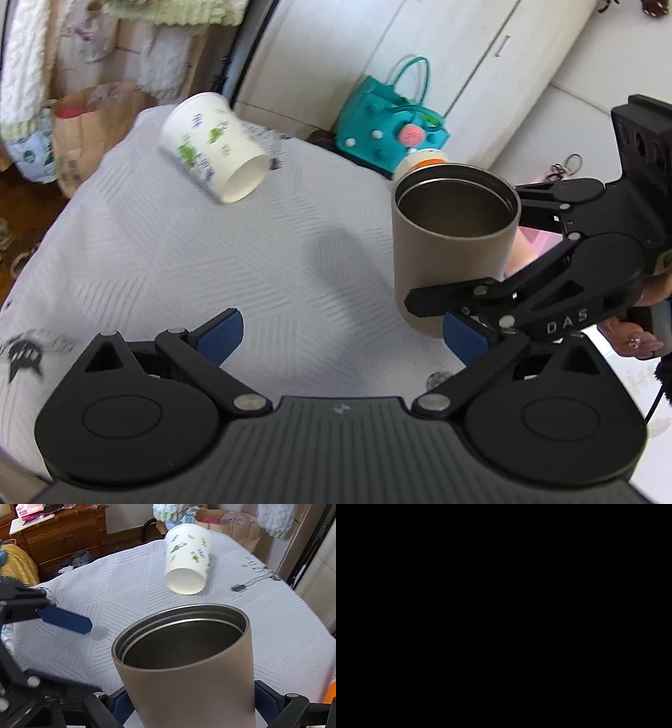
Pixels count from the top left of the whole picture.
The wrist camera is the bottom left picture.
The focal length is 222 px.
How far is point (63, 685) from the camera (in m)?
0.112
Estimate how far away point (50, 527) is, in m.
0.707
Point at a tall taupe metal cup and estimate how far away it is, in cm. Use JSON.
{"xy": [189, 674], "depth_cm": 8.3}
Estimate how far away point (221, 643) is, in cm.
13.6
